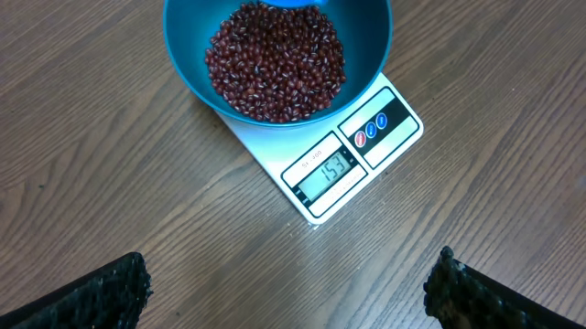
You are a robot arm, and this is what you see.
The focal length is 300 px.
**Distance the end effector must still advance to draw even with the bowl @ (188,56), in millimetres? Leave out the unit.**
178

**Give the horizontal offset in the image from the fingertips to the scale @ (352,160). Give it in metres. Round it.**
right: 0.06

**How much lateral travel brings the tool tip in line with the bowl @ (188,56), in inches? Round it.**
left: 3

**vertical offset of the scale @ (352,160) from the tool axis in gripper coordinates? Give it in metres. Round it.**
down: 0.05

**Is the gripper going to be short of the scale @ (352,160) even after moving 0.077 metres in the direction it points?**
yes

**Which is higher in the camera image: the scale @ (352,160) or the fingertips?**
the scale @ (352,160)

